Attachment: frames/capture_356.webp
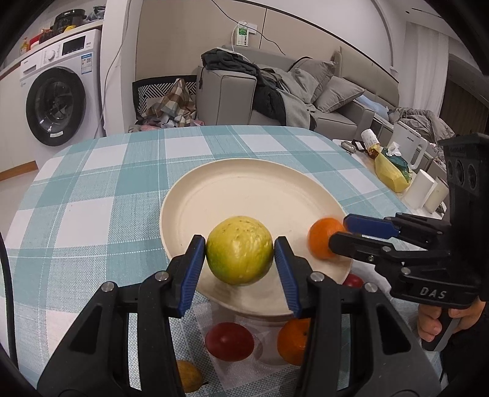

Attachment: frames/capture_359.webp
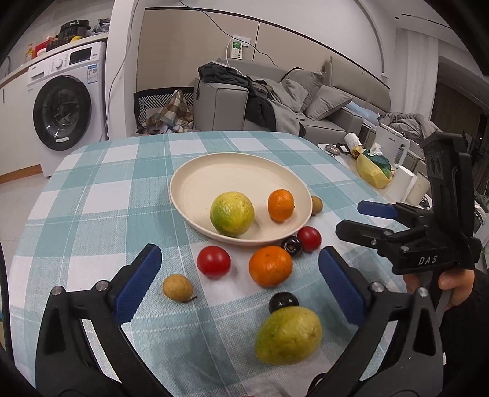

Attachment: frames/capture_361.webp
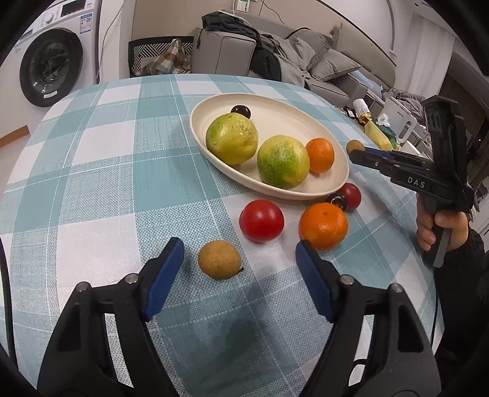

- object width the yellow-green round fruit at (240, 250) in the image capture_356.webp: 4.2 centimetres
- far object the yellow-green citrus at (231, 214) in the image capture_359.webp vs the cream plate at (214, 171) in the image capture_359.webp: The cream plate
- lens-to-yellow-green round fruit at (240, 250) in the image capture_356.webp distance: 10.3 centimetres
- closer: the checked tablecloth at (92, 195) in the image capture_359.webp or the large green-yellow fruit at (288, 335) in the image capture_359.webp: The large green-yellow fruit
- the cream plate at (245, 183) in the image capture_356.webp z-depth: 24.2 centimetres
